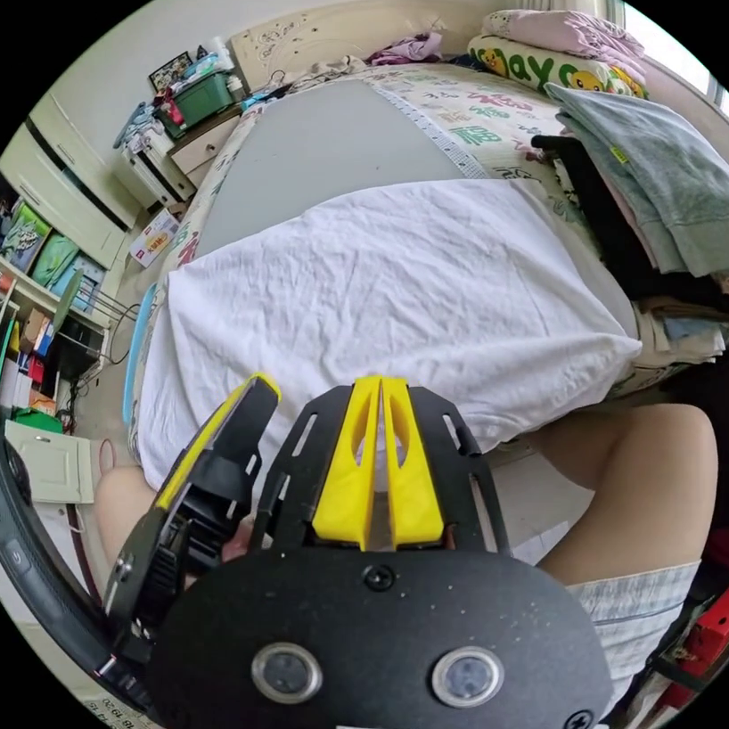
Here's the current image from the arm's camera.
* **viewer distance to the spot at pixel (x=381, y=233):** 27.1 cm
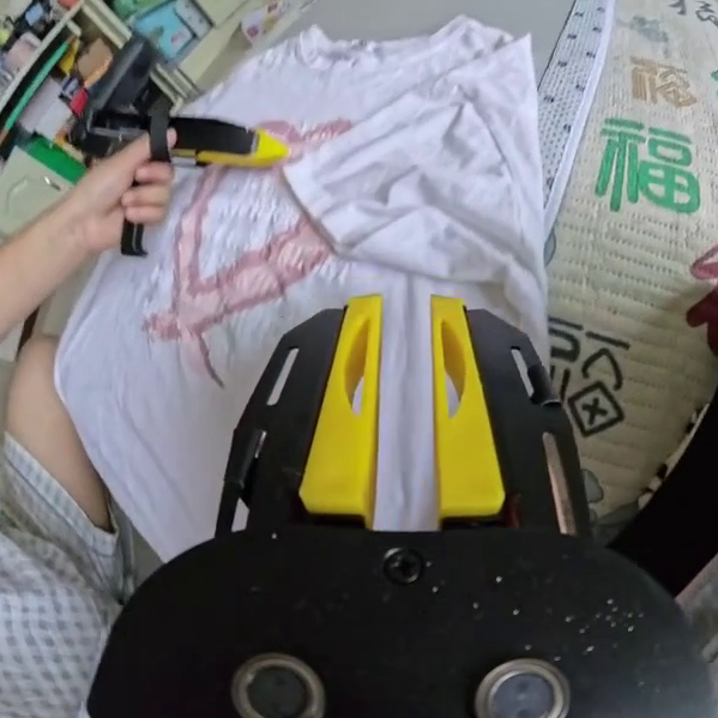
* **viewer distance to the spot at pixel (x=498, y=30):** 21.6 cm
